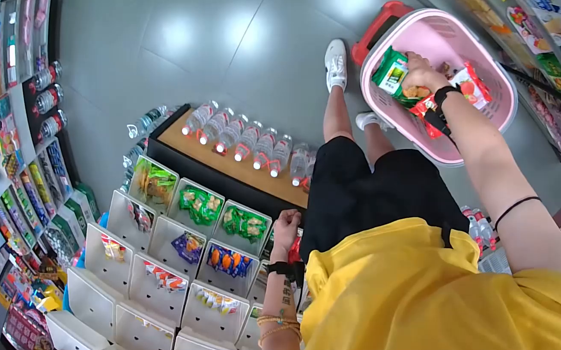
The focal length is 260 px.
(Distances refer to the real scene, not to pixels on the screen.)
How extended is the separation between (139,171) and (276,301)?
85.2cm

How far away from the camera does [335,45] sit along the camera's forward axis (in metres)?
1.09

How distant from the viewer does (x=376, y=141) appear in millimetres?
1098

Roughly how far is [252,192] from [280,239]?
55.2 centimetres

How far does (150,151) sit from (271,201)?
0.62 meters

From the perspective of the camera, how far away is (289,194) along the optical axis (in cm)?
122.8

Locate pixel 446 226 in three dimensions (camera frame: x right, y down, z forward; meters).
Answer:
(0.337, 0.117, 0.463)

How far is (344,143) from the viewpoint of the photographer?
2.789 feet

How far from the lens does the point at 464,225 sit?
48.3 centimetres

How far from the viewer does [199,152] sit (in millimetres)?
1227

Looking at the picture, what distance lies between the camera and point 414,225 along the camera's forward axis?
0.46 metres

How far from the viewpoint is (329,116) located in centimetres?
99.1

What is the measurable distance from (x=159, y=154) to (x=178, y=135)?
13.9 cm

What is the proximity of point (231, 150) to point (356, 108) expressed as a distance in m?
0.67

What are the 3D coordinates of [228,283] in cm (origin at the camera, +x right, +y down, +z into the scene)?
(-25.8, 49.3, 112.7)

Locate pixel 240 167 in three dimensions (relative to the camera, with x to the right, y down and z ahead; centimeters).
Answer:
(-18.9, -3.1, 123.4)

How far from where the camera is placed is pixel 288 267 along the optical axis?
2.096 feet
